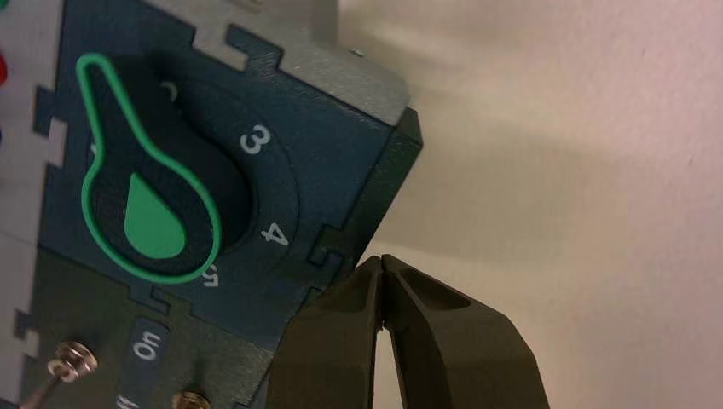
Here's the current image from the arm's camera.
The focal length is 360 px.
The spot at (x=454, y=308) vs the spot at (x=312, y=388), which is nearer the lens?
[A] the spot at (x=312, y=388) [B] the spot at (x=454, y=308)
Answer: A
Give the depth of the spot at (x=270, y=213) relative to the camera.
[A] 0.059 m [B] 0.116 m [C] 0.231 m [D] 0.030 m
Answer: B
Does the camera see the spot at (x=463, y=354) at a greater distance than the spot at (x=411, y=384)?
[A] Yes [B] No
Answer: B
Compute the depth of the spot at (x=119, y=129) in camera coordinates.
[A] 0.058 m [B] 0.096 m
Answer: B
